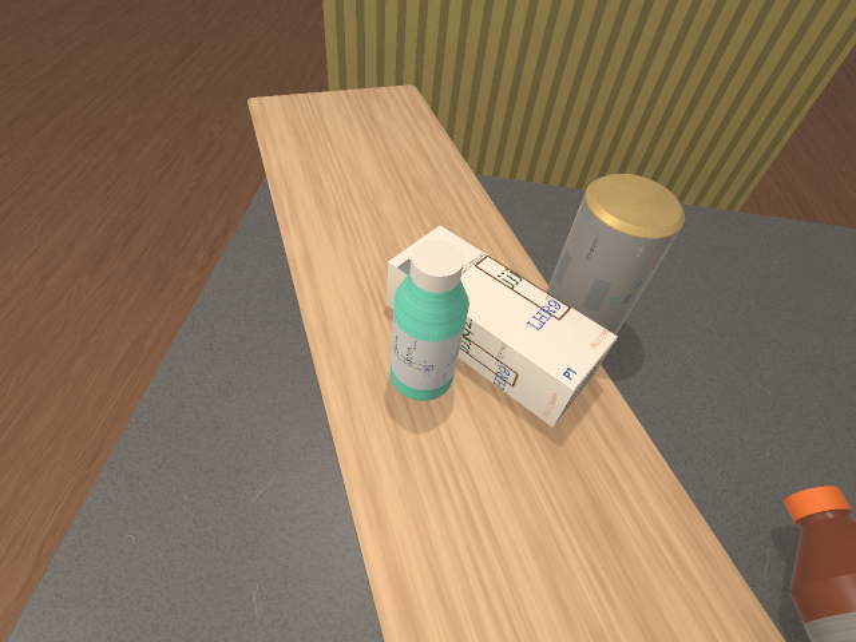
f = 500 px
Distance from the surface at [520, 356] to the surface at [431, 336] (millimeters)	69
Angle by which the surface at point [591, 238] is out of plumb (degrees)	0
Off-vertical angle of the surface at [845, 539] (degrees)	46
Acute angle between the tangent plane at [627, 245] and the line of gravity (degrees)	0
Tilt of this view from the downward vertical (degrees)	40
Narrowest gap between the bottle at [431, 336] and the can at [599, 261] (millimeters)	91
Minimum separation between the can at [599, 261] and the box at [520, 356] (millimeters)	12
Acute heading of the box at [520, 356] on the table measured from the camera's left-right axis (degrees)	41
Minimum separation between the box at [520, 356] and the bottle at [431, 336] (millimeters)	7
